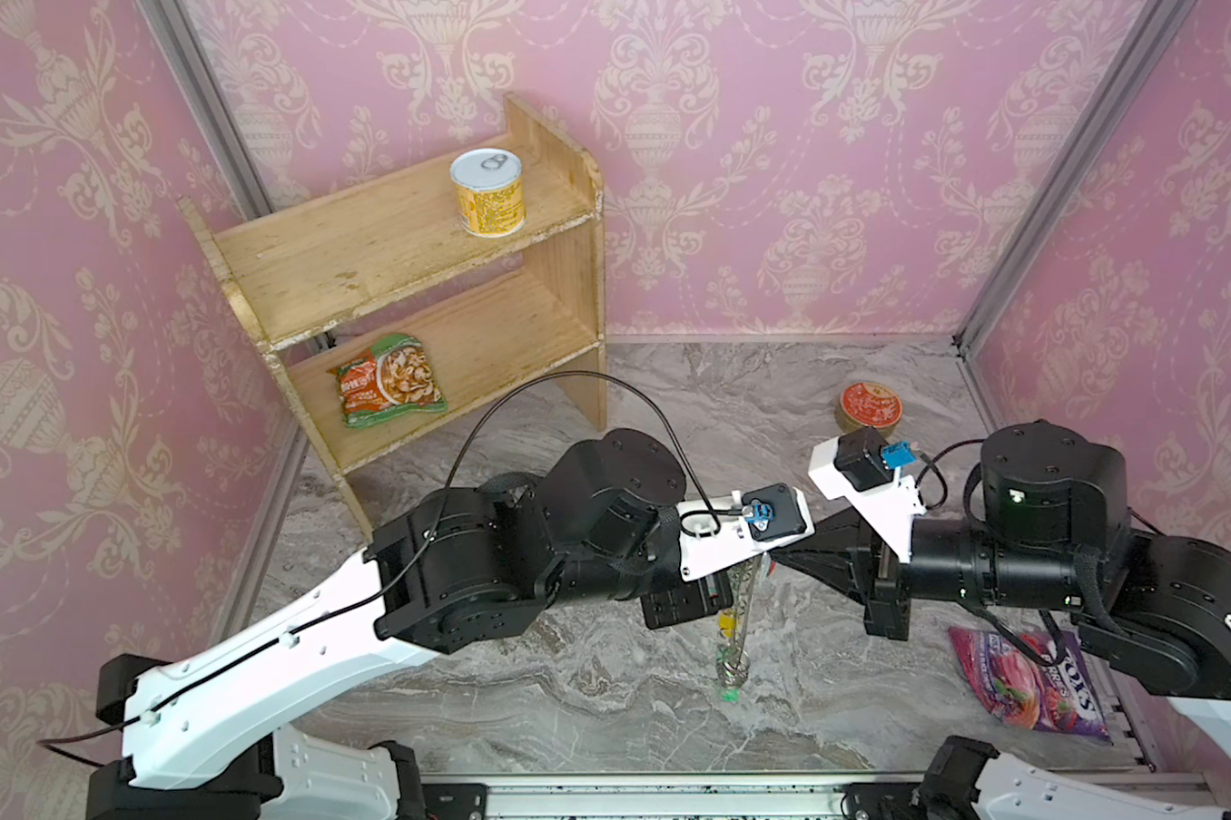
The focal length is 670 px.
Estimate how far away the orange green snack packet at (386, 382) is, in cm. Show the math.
Actual size ≈ 12.4 cm
Edge pixels: (337, 395), (434, 369)
Size in the image = √((434 - 337)² + (395 - 369)²) = 100 px
Distance from the camera = focal length × actual size / size in the image = 670 × 12.4 / 100 = 83.1 cm
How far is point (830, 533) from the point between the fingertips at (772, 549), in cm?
5.7
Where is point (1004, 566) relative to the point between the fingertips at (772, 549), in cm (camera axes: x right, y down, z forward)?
12.4, -1.2, -10.5
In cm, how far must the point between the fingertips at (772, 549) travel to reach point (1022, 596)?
17.2
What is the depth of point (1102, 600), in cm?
39.4
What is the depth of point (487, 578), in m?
0.361
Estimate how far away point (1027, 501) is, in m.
0.390
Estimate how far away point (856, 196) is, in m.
1.050
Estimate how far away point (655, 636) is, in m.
0.886
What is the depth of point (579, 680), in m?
0.849
